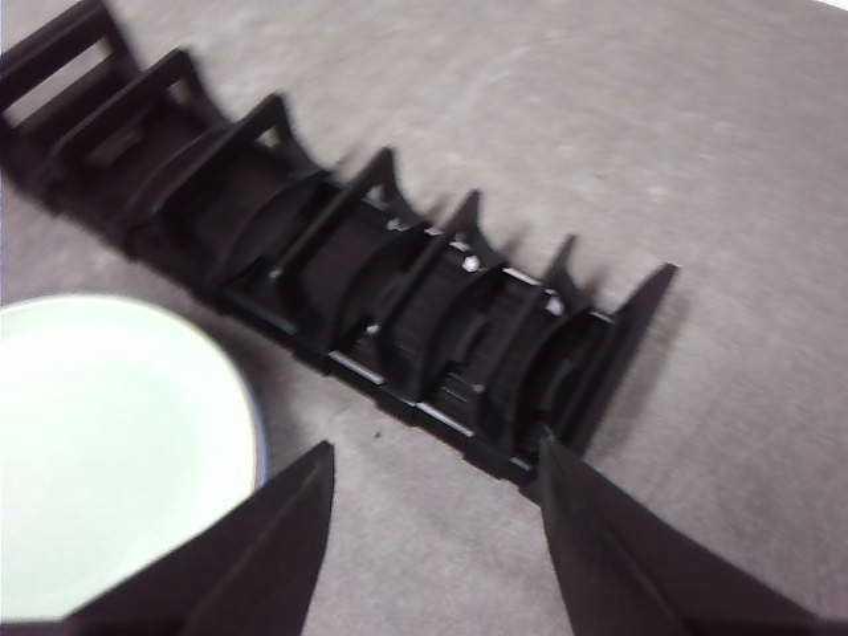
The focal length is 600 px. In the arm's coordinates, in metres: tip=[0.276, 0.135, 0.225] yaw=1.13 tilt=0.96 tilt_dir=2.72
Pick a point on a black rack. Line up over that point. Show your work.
Black rack: pixel (460, 358)
Spot straight below the gripper: (447, 608)
Offset right in the image ≈ 0.009 m
Offset up in the image ≈ 0.124 m
Image right, in the arm's axes = (cos(yaw), sin(yaw)) = (cos(1.13), sin(1.13)) = (0.427, 0.904)
Image up, in the arm's axes = (-sin(yaw), cos(yaw)) = (-0.904, 0.427)
Move = offset right × image right + offset up × image up = 0.009 × (0.427, 0.904) + 0.124 × (-0.904, 0.427) = (-0.108, 0.061) m
New position = tip + move = (0.276, 0.135) + (-0.108, 0.061) = (0.168, 0.196) m
Distance to move = √((-0.108)² + 0.061²) = 0.124 m
Lined up to begin with (within 0.02 m)? 0.124 ≥ 0.02, so no
